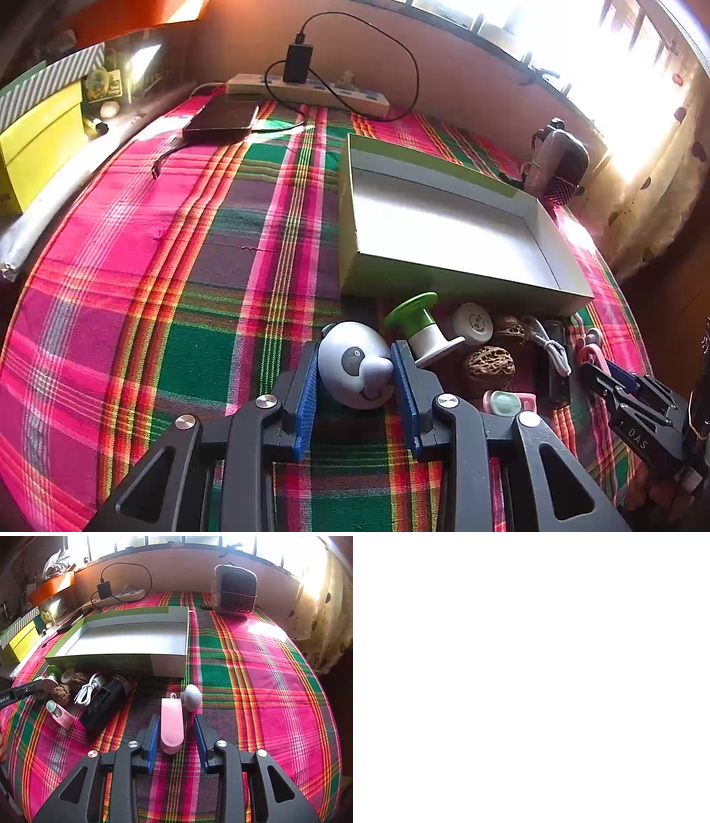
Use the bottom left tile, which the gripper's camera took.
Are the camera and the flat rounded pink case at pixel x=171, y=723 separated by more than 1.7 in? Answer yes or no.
yes
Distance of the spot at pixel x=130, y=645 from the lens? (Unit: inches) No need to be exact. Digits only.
8
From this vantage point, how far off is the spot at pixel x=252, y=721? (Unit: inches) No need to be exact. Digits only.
5
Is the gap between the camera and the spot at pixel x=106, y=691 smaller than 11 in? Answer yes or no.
yes
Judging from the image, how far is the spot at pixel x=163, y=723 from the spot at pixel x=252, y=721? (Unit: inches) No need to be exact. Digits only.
4
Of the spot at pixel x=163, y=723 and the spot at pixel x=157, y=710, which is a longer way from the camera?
spot at pixel x=157, y=710
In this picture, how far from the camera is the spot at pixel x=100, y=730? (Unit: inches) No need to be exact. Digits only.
5
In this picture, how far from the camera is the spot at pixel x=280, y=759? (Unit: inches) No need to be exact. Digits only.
4
